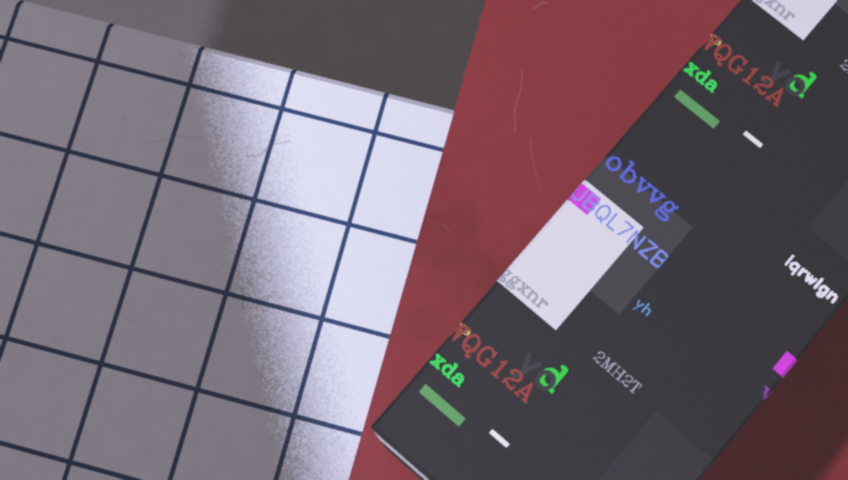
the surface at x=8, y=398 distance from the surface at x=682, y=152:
21.8 cm
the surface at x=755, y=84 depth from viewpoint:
32.2 cm
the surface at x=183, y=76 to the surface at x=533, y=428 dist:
18.5 cm
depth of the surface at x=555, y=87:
42.5 cm
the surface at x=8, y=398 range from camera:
40.8 cm
